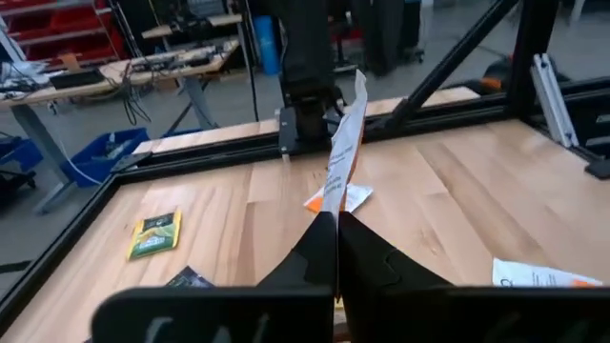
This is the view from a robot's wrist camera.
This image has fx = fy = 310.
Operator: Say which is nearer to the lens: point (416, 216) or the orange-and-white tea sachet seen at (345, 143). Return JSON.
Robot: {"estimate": "orange-and-white tea sachet seen at (345, 143)"}
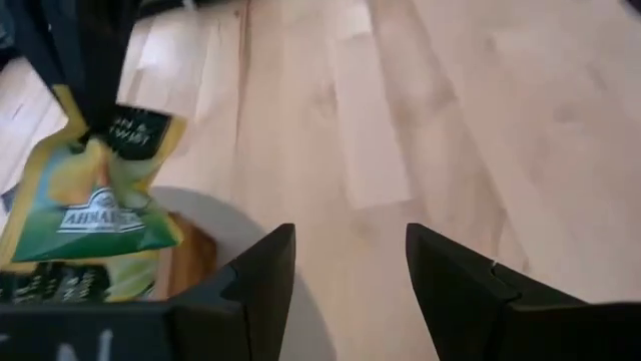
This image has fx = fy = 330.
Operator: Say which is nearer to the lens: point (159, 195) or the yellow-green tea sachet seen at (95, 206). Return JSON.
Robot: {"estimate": "yellow-green tea sachet seen at (95, 206)"}
